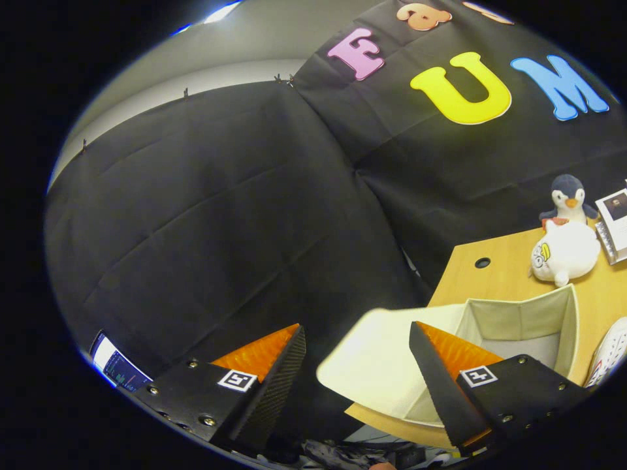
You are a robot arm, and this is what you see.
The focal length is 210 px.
| depth at point (290, 280) | 720 millimetres. |
| the beige fabric storage box at pixel (530, 320) → point (291, 242) length | 719 millimetres. |
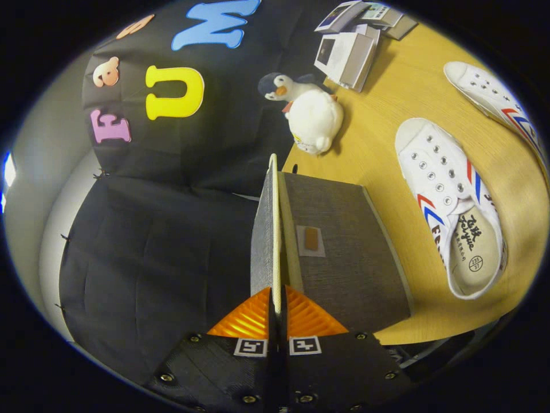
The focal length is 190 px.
| depth at point (130, 217) | 825 millimetres. |
| the storage box at pixel (347, 257) → the white plush ball at pixel (314, 120) length | 350 millimetres. |
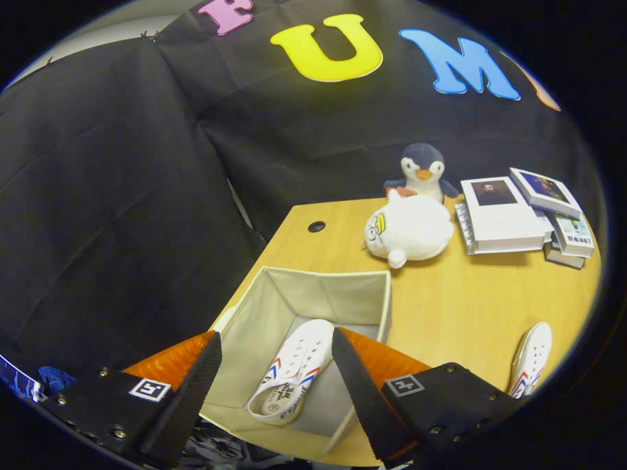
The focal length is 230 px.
| depth at point (223, 179) | 895 millimetres. |
| the wooden table at pixel (448, 313) → the booth wall at pixel (104, 196) length | 955 millimetres. |
